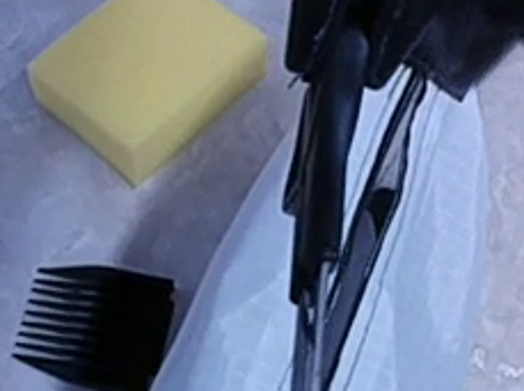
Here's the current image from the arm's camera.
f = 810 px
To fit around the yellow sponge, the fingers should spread 3.4 in.
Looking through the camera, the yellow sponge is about 13.4 in away.
